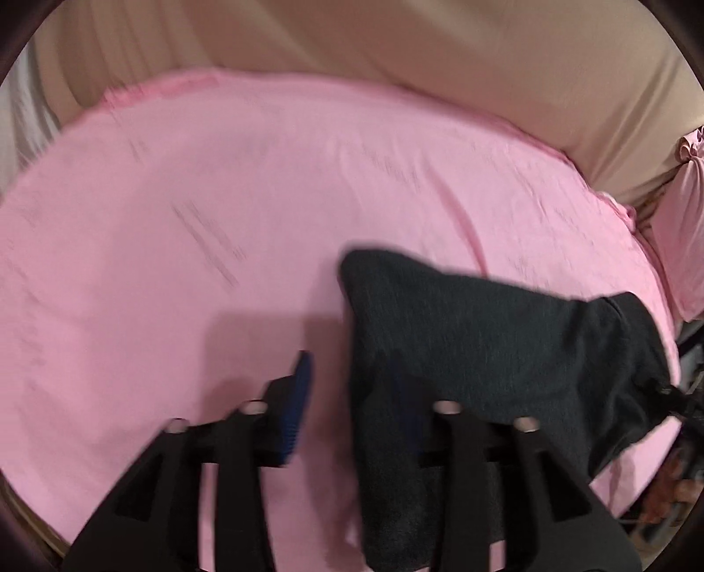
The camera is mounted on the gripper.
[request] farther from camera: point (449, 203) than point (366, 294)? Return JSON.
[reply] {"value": true}
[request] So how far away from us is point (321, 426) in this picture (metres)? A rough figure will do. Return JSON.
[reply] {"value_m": 0.14}
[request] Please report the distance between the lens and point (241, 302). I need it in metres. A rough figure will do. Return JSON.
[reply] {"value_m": 0.17}
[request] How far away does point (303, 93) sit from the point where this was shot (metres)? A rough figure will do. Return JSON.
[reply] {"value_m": 0.36}
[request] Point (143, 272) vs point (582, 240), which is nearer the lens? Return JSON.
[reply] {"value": "point (143, 272)"}
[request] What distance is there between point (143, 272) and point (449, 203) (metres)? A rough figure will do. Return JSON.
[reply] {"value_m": 0.30}
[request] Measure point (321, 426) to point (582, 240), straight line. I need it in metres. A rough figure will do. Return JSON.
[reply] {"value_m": 0.45}
